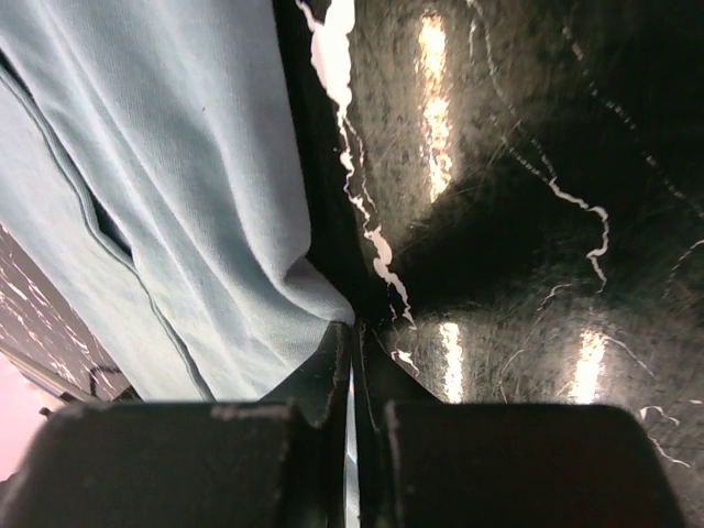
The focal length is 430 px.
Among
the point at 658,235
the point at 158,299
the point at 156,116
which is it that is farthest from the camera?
the point at 158,299

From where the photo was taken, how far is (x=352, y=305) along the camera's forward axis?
14.7cm

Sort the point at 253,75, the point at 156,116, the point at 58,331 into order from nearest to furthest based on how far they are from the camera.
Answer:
the point at 253,75 < the point at 156,116 < the point at 58,331

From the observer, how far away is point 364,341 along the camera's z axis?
117 millimetres

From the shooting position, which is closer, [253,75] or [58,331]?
[253,75]

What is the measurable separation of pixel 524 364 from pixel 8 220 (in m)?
0.290

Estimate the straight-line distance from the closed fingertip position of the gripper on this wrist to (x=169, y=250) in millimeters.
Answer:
83

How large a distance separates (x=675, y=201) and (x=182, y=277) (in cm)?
17.8

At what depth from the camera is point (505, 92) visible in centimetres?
8.3

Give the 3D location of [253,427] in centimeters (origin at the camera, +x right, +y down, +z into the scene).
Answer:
(-0.8, 1.2, 3.3)

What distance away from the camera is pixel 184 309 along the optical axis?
20.9 centimetres

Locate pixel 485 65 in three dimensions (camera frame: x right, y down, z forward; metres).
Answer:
(0.025, -0.039, 0.082)

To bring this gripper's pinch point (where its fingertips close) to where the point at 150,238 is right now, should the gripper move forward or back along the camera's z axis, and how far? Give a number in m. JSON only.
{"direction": "forward", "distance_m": 0.036}

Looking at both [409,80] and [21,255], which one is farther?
[21,255]

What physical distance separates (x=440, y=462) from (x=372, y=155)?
0.087 m

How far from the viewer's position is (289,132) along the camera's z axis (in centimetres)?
11.3

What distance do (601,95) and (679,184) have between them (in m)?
0.022

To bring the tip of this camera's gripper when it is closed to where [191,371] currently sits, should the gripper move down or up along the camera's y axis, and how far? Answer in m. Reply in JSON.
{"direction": "down", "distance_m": 0.044}

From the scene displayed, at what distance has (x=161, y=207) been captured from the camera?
0.533 ft

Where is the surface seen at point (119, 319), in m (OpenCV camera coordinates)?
(-0.154, 0.033, 0.278)

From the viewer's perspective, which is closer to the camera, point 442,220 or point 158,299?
point 442,220

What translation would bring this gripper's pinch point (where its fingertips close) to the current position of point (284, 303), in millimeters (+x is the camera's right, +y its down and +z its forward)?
(-23, -7, 0)

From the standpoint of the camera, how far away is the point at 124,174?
16.4 centimetres

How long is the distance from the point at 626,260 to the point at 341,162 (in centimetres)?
7.0

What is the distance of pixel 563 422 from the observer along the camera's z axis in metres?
0.033

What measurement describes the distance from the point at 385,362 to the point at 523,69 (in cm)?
6.7

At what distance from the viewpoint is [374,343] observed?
0.114 m
